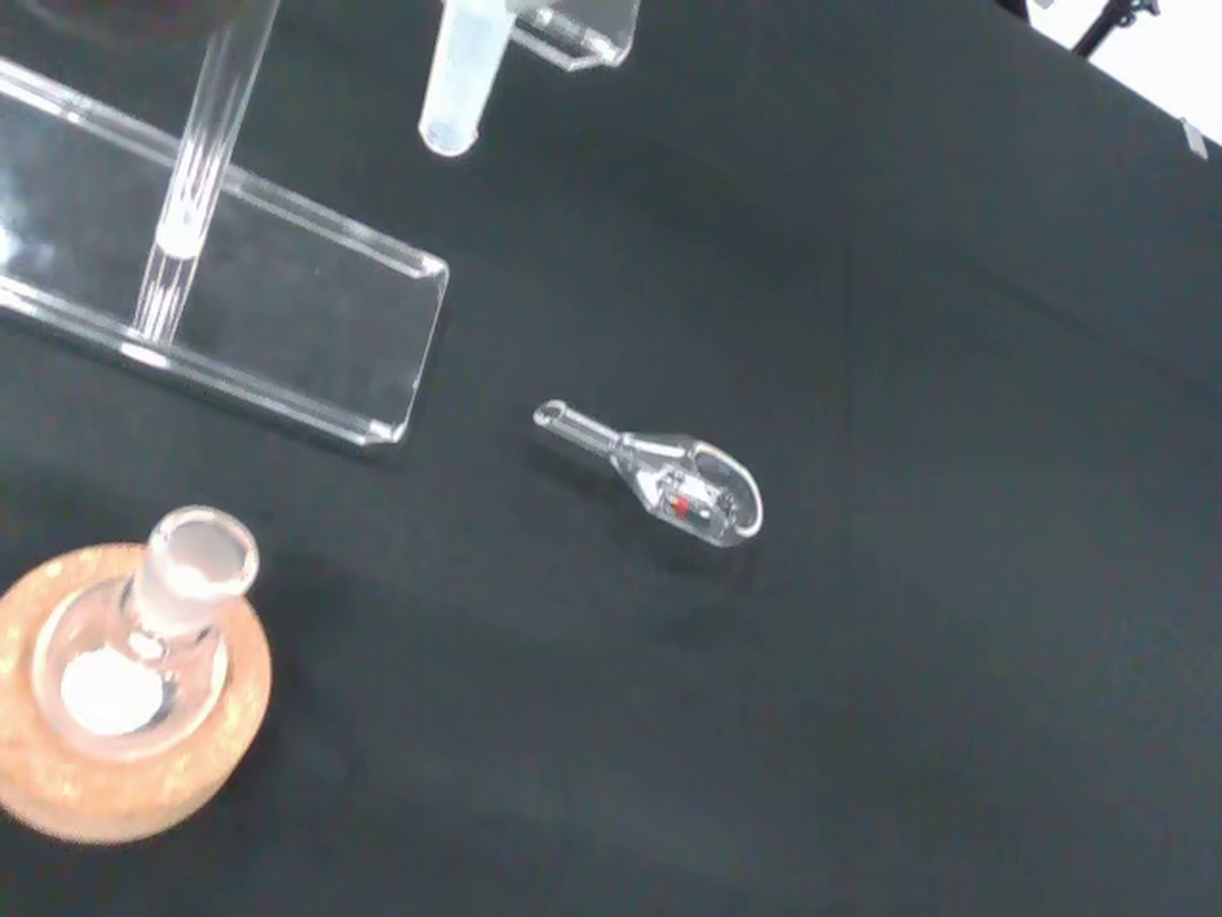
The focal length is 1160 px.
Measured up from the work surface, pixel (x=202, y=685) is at 4 cm.
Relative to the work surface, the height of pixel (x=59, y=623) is 4 cm.
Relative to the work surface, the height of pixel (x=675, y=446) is 2 cm.
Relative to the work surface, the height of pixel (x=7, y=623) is 3 cm.
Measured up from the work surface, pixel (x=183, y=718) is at 3 cm.
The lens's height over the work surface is 37 cm.
